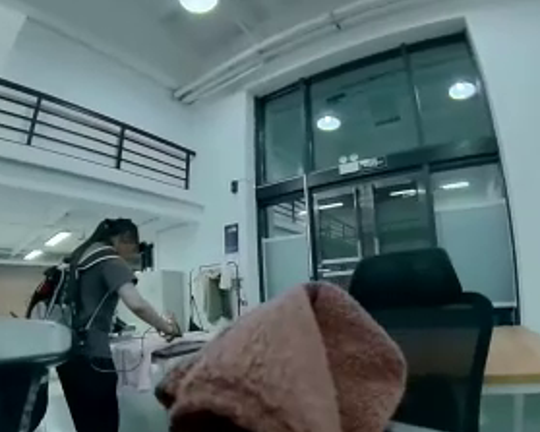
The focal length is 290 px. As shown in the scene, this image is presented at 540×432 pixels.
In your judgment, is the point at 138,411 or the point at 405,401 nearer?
the point at 405,401

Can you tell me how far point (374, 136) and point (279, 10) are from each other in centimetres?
253.4

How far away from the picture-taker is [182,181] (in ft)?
16.587

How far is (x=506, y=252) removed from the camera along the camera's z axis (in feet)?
8.274

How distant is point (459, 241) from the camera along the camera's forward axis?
2.841m

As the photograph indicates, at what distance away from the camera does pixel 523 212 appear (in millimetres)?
2309

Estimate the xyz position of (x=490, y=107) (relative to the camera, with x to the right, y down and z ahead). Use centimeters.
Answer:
(244.2, -137.4, 279.0)

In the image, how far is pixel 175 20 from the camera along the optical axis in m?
4.484

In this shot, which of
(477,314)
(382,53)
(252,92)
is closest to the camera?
(477,314)

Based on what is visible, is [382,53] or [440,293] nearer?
[440,293]

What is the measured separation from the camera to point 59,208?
13.203 feet

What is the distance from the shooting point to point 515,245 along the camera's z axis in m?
2.354

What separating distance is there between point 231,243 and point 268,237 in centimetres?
54.9

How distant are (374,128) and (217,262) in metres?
2.917

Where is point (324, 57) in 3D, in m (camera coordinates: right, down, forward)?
(0.702, -2.309, 4.075)

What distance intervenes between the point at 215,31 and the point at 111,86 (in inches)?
74.56

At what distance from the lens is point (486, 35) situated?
2.820 meters
